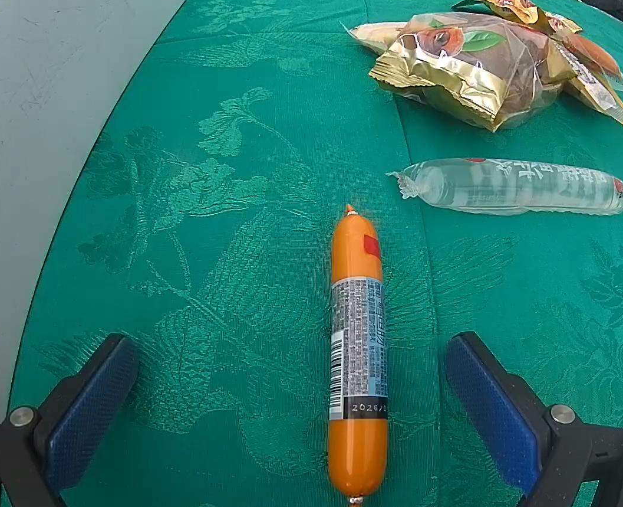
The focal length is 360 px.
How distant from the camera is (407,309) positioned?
123 millimetres

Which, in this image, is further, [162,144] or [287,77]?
[287,77]

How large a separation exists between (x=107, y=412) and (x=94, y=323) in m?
0.044

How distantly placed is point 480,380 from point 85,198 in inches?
6.75

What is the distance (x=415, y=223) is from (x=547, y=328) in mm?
70

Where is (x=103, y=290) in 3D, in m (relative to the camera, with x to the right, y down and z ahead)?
(-0.079, 0.015, 0.122)

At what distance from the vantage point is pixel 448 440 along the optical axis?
10.0cm

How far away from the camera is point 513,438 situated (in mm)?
67

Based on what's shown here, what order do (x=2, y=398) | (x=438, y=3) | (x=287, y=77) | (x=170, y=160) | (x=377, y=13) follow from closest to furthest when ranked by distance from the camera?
(x=2, y=398) → (x=170, y=160) → (x=287, y=77) → (x=377, y=13) → (x=438, y=3)

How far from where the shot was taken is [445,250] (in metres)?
0.136

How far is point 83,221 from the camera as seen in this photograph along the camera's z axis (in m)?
0.137

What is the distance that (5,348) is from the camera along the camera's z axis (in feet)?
0.317

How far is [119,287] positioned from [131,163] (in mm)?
66

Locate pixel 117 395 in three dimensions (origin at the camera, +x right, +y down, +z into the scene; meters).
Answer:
(-0.056, 0.043, 0.090)

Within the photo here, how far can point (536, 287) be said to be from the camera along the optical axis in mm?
128

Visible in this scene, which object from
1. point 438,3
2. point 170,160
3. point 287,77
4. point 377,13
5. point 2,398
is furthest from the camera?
point 438,3

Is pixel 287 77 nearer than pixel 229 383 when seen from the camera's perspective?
No

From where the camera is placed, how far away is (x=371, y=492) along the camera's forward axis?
8.4 centimetres

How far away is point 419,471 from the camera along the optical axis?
95 millimetres

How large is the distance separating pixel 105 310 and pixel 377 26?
0.718 feet

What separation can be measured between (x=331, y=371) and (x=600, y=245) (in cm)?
14.9

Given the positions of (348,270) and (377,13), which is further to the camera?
(377,13)

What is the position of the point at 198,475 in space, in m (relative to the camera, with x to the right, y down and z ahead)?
(-0.033, 0.068, 0.092)
